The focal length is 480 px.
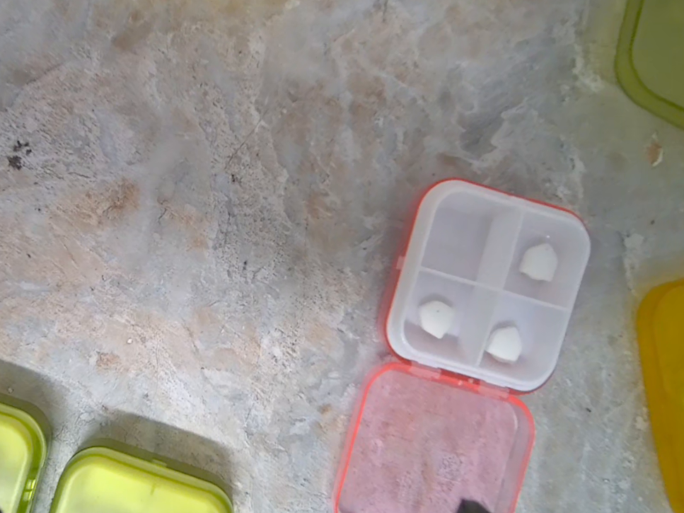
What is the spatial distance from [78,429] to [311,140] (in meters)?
0.15

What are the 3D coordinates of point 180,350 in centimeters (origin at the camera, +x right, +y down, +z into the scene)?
(-6.8, 3.7, 18.9)

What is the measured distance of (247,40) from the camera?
0.634 ft

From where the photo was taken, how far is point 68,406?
17.7cm

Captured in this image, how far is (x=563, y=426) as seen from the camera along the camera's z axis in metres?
0.24

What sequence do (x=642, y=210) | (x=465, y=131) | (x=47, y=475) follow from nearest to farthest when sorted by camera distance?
1. (x=47, y=475)
2. (x=465, y=131)
3. (x=642, y=210)

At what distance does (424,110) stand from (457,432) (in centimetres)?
12.7

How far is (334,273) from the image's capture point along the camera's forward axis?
20.7 cm

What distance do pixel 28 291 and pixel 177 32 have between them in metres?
0.12

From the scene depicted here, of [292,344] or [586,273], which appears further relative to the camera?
[586,273]

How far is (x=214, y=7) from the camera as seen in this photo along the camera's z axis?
0.19m

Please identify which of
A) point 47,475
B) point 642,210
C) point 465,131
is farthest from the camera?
point 642,210

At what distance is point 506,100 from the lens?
225 mm

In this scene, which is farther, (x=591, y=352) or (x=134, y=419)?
(x=591, y=352)

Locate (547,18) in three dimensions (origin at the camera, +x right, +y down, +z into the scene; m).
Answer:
(0.082, -0.093, 0.228)

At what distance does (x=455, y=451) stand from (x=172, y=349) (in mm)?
127

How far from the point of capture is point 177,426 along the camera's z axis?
0.19 metres

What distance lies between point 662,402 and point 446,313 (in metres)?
0.10

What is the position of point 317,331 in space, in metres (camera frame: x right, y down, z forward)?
(-0.012, 0.030, 0.205)

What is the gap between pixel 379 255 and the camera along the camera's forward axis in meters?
0.21

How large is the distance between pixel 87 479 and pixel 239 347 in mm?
75

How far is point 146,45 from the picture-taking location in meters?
0.18

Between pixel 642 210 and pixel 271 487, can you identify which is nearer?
pixel 271 487
